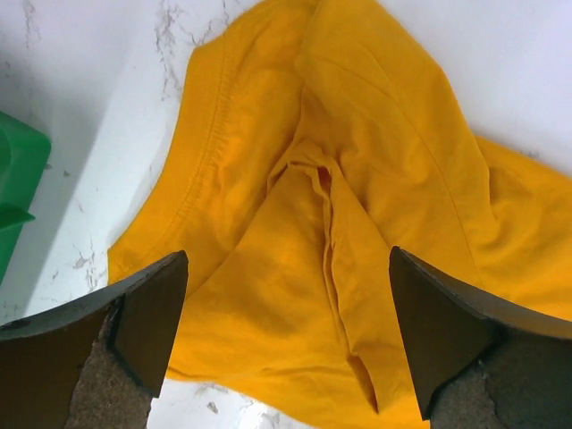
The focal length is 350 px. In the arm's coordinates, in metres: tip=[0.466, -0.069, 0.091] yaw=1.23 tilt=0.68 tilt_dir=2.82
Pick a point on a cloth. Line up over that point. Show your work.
Cloth: pixel (326, 151)
Going straight down, the gripper lands at: (290, 225)
Offset right in the picture ~ 0.020 m
Offset up in the picture ~ 0.044 m
Picture right, in the arm's axes = (cos(yaw), sin(yaw)) = (cos(1.23), sin(1.23)) = (0.334, 0.942)
Picture up, in the arm's axes = (-sin(yaw), cos(yaw)) = (-0.942, 0.334)
Move = offset right * picture right + offset up * picture up = 0.020 * (0.334, 0.942) + 0.044 * (-0.942, 0.334) = (-0.035, 0.034) m
New position = tip + move = (0.466, -0.069) + (-0.035, 0.034) = (0.431, -0.035) m
Distance to move = sqrt((-0.035)**2 + 0.034**2) = 0.049 m
Already lined up (within 0.02 m)? 0.049 >= 0.02, so no
